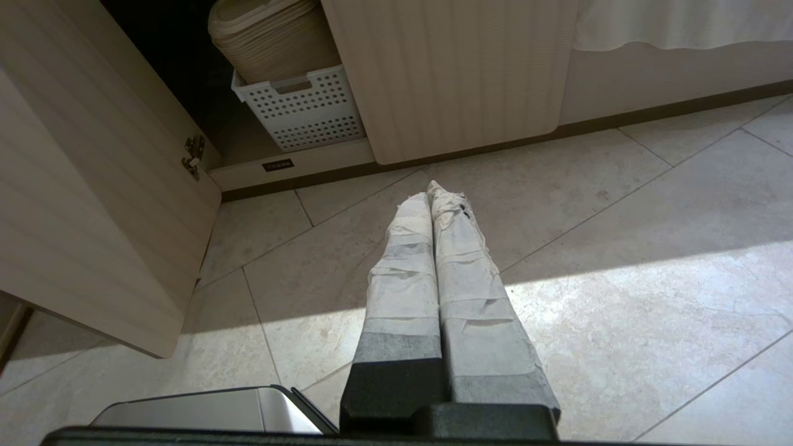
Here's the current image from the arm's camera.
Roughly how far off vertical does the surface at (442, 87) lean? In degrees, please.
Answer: 1
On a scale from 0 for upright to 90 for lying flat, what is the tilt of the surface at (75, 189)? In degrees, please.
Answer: 2
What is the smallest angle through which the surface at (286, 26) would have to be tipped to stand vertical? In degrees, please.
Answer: 0
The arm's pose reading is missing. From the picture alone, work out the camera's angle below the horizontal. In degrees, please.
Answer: 53
